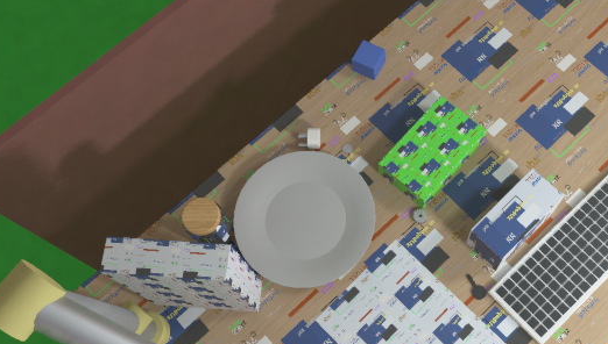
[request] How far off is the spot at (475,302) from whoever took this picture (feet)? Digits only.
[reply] 4
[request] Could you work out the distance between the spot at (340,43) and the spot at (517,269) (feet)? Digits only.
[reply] 3
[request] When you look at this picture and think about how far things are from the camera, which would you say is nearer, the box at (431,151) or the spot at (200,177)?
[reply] box at (431,151)
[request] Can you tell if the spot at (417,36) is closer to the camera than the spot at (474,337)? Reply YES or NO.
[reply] NO
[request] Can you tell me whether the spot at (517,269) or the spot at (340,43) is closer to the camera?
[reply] spot at (517,269)
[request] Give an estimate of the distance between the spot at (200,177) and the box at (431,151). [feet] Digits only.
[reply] 3
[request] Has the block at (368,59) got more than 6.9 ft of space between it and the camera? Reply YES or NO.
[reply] NO
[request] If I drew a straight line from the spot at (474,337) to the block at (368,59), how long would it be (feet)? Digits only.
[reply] 2
